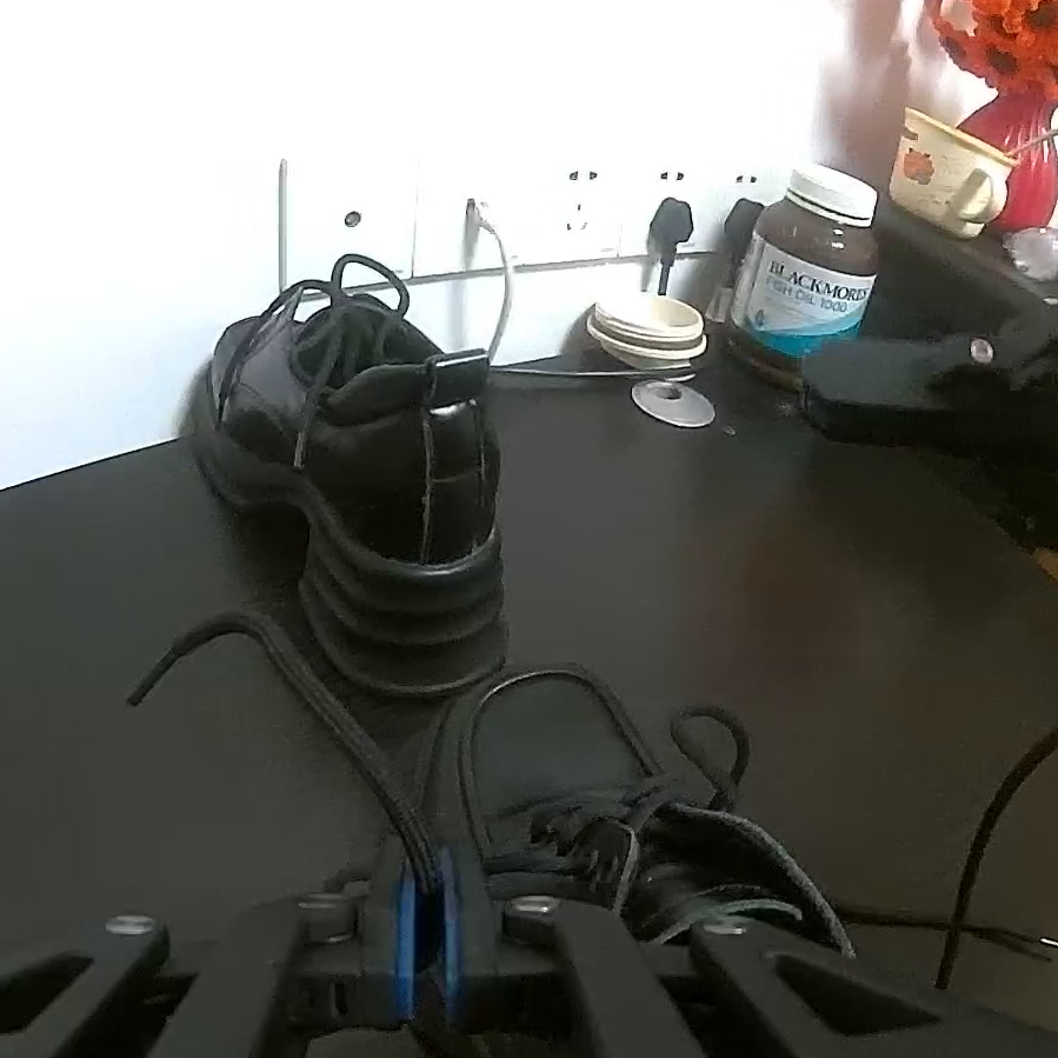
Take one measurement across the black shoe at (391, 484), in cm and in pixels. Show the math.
Physical size ≈ 18.6 cm
Opposite edges: (270, 304), (503, 650)
Apparent size = sqrt((503 - 270)^2 + (650 - 304)^2) = 417 px
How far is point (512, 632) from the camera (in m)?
0.41
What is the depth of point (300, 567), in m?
0.42
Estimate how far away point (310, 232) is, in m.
0.46
